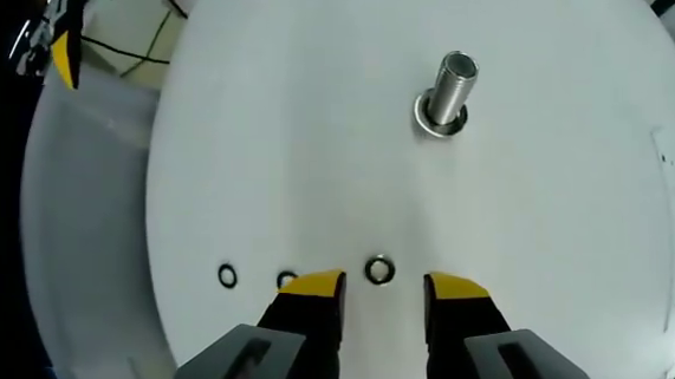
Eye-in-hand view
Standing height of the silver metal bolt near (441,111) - 0.066 metres
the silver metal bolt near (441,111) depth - 0.141 metres
